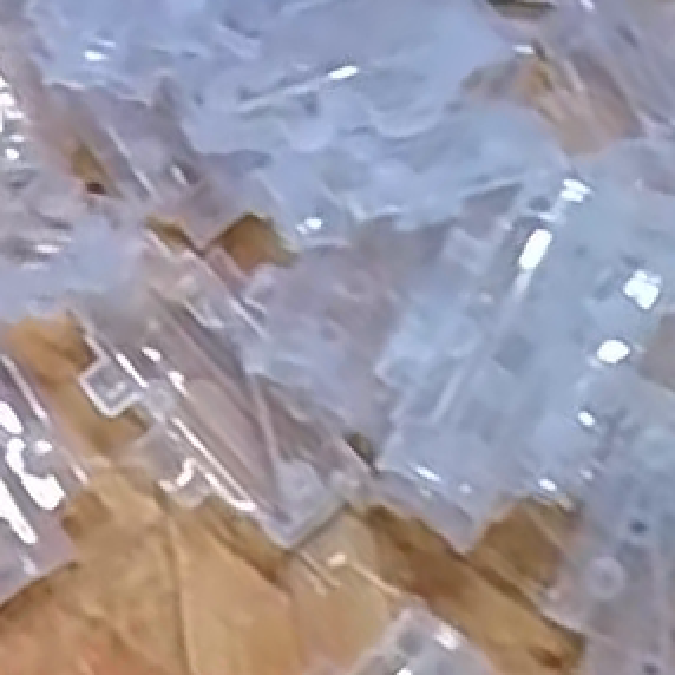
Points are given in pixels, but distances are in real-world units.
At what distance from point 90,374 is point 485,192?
0.089m

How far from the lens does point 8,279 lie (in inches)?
12.40

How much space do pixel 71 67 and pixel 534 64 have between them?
110 millimetres

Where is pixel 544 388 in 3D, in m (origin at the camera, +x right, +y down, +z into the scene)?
(0.039, 0.010, 0.298)

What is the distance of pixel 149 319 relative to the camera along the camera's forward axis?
0.331 m

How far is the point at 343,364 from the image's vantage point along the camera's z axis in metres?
0.310

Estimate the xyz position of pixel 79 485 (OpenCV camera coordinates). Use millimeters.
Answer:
(-53, 30, 311)

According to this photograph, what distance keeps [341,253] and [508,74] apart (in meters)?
0.075

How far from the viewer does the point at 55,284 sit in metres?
0.312

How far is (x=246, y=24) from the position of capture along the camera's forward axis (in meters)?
0.333

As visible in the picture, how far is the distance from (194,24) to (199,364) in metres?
0.074

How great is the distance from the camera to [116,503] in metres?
0.317

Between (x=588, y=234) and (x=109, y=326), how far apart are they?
0.103 meters

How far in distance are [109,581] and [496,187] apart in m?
0.113

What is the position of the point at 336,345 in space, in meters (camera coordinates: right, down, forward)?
(0.000, 0.002, 0.308)

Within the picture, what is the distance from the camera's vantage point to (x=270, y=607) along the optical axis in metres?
0.316

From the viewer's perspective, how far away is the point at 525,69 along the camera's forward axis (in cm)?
36.1

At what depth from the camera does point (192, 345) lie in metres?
0.332
